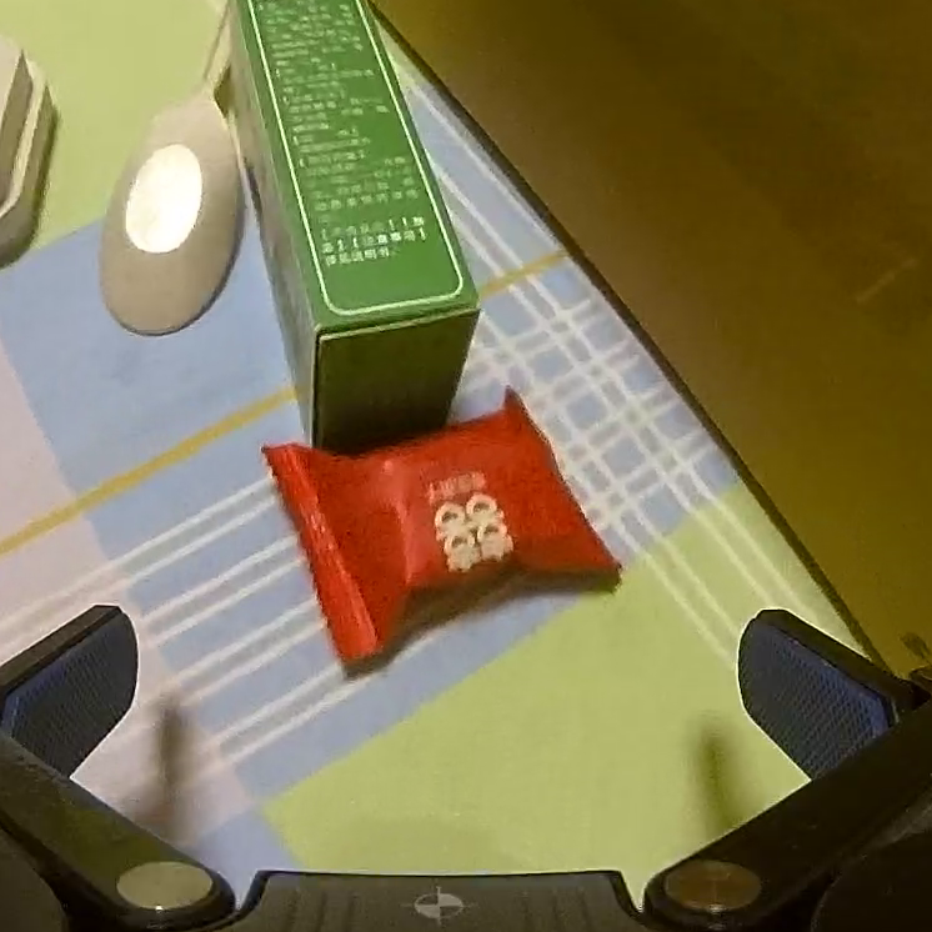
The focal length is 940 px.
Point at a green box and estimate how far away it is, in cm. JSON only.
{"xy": [374, 287], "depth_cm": 16.3}
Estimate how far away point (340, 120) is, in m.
0.18
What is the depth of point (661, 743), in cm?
18.3
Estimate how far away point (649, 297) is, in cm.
21.6
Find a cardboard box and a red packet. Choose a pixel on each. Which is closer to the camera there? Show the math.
Cardboard box: pixel (831, 50), depth ≈ 13.1 cm
Red packet: pixel (471, 501), depth ≈ 18.1 cm
Depths: 13.1 < 18.1
Closer to the camera: cardboard box
